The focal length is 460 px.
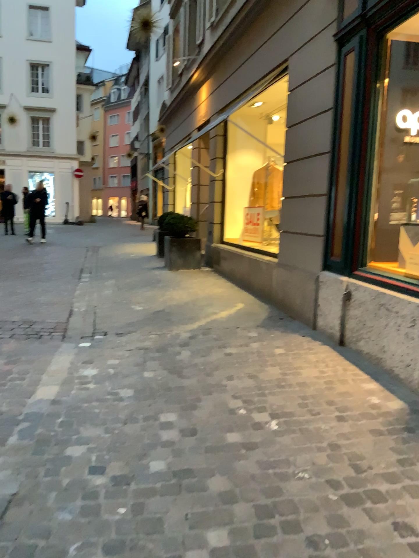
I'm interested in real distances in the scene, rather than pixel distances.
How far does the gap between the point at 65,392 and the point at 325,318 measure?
8.30 feet

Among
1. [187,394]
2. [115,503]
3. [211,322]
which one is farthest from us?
[211,322]

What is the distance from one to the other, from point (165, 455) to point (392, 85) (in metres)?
3.45

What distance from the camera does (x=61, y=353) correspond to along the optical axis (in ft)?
12.6

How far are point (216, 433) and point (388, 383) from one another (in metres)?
1.41

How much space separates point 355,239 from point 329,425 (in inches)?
79.4

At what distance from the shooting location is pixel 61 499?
6.44 feet

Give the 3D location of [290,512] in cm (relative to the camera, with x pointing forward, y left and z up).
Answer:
(192, -34, -99)

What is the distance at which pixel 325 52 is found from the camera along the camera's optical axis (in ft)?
15.4

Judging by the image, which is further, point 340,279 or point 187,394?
point 340,279

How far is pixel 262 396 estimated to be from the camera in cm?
307

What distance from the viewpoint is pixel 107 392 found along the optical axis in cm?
309

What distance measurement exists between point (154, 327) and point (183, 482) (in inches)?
102

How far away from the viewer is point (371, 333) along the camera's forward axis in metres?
3.78

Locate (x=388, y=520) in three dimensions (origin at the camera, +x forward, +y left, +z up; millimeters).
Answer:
(1879, -727, -1004)

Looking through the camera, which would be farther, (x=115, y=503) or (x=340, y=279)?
(x=340, y=279)

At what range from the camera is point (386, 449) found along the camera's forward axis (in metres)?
2.41

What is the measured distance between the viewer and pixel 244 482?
2.12 meters

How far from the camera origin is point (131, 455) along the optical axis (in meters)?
2.33

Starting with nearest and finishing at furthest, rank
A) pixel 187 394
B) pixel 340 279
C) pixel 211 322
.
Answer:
pixel 187 394 < pixel 340 279 < pixel 211 322

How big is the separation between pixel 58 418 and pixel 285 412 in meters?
1.35

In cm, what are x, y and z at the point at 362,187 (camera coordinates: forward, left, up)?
(412, -136, 76)
